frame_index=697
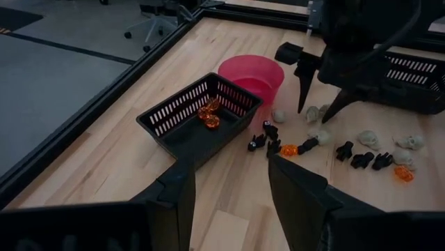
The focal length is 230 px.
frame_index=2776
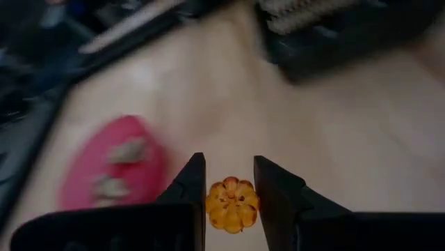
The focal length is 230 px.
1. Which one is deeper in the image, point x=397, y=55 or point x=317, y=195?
point x=397, y=55
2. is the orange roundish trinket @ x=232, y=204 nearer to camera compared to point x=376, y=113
Yes
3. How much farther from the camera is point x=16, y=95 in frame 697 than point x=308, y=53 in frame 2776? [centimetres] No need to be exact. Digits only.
147
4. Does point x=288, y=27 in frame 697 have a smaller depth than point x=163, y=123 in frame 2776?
No
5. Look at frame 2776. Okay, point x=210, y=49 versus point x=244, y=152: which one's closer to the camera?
point x=244, y=152
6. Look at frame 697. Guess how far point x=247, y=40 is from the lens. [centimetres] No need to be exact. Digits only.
57
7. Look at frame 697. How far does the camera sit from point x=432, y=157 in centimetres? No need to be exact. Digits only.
33
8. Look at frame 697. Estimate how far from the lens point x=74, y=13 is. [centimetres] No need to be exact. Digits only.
275
